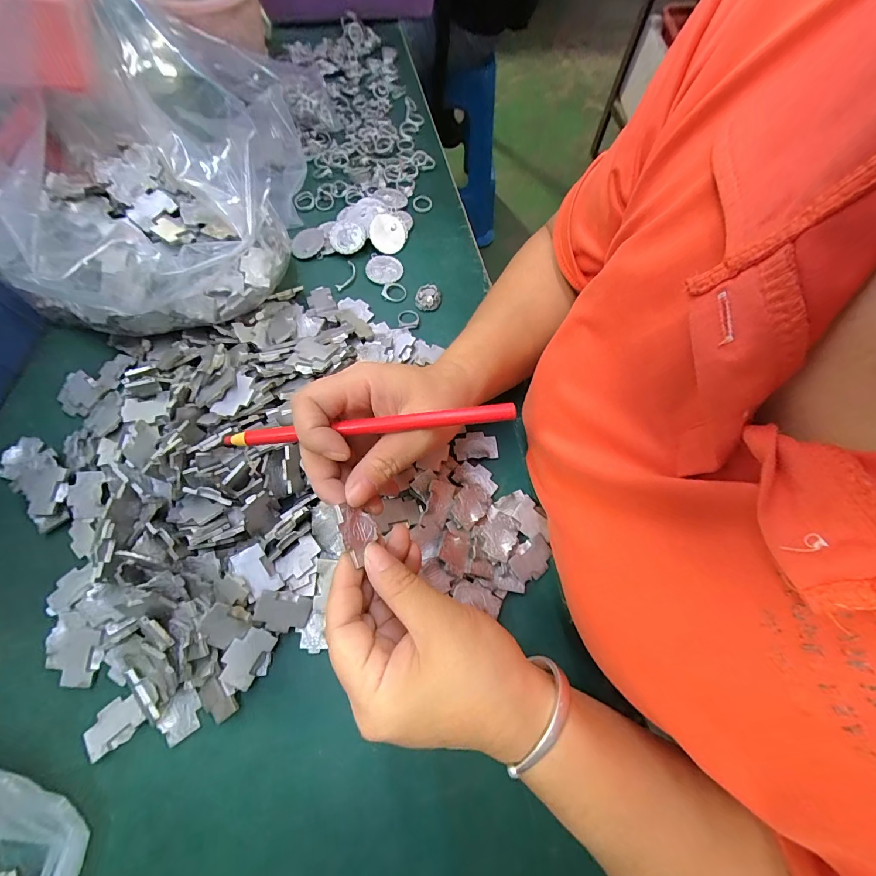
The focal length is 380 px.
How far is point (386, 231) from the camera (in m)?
0.39
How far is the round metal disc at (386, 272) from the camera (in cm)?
38.9
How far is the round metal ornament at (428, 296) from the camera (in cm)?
37.7
